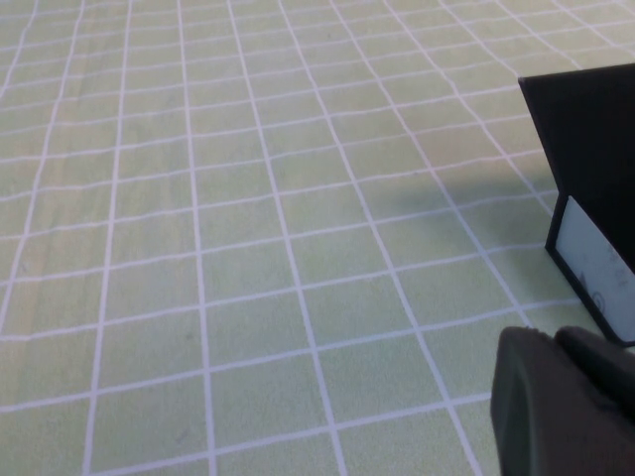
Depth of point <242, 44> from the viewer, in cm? Roughly 50.9 cm from the viewpoint.
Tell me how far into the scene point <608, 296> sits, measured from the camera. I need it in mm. Its depth is about 260 mm.
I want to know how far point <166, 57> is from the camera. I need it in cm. About 50.0 cm from the camera.
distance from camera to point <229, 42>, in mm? It's roughly 514 mm from the lens.
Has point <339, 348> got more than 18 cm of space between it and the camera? Yes.
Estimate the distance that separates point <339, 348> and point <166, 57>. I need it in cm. It comes to 33.6 cm.
